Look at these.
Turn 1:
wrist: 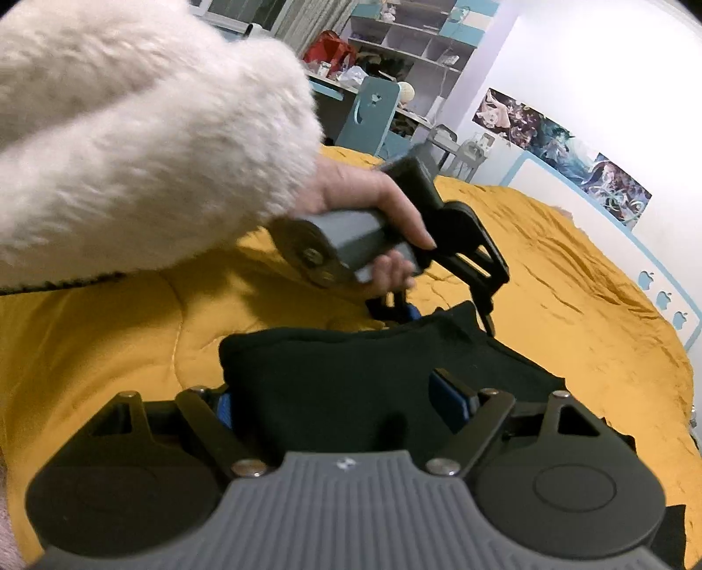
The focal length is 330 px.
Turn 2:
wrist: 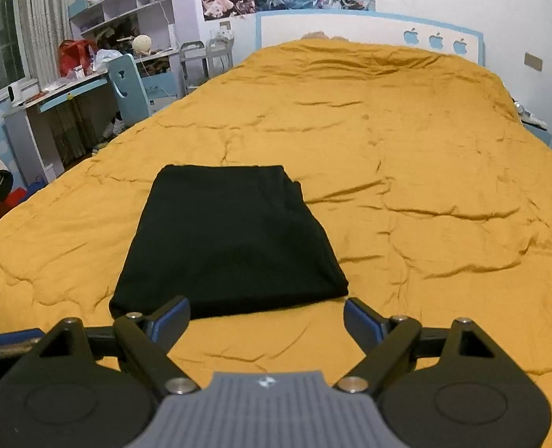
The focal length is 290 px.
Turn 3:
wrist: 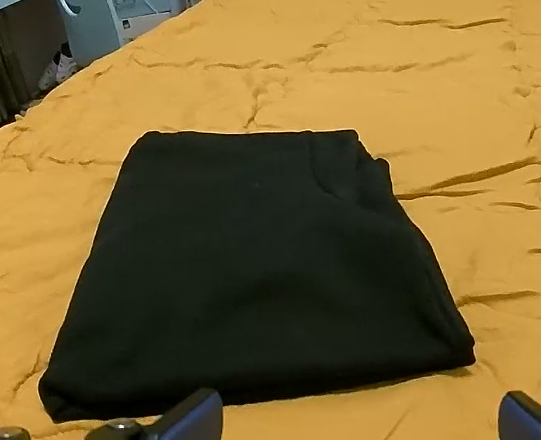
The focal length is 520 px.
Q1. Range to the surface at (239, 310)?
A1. 0.36 meters.

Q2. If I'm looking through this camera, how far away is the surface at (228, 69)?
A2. 0.84 meters.

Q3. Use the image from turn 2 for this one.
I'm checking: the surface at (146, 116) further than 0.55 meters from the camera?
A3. Yes.

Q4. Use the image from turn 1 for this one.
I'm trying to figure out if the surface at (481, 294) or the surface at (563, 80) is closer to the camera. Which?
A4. The surface at (481, 294).

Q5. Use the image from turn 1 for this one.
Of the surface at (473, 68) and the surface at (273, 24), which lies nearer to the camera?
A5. The surface at (473, 68).

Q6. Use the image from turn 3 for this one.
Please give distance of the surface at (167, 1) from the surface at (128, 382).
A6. 1.91 meters.

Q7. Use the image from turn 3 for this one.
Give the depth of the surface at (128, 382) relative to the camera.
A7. 0.31 meters.

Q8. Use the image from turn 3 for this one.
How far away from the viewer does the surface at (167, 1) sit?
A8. 1.93 meters.

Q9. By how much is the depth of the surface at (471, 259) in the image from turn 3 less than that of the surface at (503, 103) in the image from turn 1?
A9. 1.32 meters.

